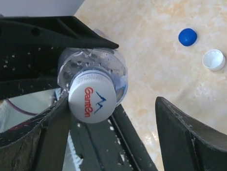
fingertip-to-blue cap @ x=188, y=37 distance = 10.1in
the printed white cap @ x=92, y=97 left-right relation to gripper = left
lateral correction for the loose white cap @ x=213, y=60 = right
the printed white cap @ x=92, y=97 z-depth = 5.3in
